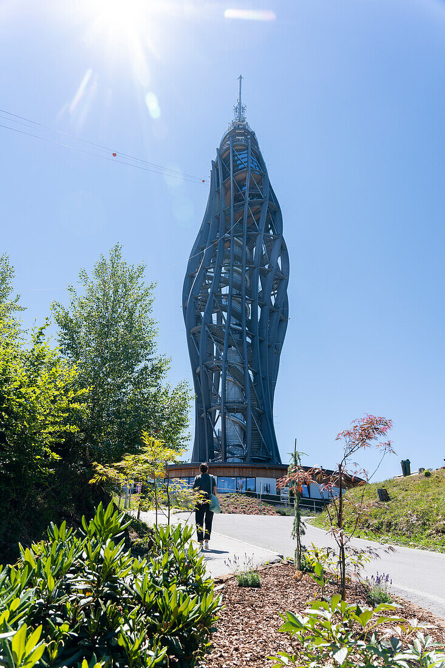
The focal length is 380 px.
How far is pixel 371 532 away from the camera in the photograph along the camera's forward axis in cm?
1277

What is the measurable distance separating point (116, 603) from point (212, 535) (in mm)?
9028

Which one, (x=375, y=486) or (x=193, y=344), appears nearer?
(x=375, y=486)

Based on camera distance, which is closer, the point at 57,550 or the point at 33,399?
the point at 57,550

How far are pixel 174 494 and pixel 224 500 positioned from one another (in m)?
18.7

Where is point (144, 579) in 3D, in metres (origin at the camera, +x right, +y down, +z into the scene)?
(-0.55, 1.74, 2.67)

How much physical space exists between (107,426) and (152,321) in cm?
489

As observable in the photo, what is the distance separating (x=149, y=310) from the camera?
15.1m

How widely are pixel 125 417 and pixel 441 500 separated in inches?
466

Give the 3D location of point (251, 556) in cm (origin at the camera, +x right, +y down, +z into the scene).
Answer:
(58, 439, 743)

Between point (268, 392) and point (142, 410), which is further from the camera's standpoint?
point (268, 392)

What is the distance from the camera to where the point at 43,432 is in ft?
25.7

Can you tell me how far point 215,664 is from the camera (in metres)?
3.11

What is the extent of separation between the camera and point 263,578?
5734 millimetres

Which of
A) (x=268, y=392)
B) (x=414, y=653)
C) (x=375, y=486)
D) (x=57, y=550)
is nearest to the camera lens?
(x=414, y=653)

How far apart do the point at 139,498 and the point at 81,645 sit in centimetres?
575

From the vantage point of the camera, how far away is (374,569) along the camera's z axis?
7.53m

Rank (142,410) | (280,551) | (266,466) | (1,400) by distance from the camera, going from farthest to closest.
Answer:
(266,466)
(142,410)
(280,551)
(1,400)

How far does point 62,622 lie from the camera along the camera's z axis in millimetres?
2254

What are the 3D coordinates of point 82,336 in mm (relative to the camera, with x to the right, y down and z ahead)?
(-5080, 99, 13625)

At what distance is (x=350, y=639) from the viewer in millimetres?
3209

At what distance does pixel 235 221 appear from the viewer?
5219 cm

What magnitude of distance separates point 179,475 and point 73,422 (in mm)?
27129
